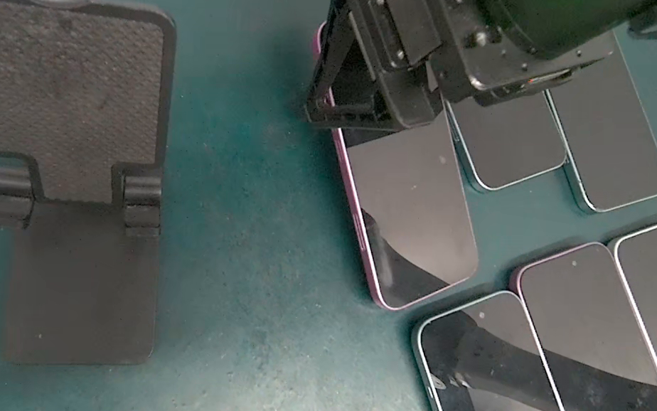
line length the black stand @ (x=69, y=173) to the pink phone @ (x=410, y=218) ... 18.8 cm
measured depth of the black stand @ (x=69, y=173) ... 17.4 cm
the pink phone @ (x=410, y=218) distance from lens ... 29.0 cm
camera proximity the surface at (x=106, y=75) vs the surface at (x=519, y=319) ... The surface at (x=106, y=75)
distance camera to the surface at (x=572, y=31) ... 18.0 cm
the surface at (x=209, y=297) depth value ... 24.2 cm
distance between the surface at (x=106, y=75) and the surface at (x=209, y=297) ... 13.0 cm
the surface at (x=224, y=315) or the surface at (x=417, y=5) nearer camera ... The surface at (x=417, y=5)
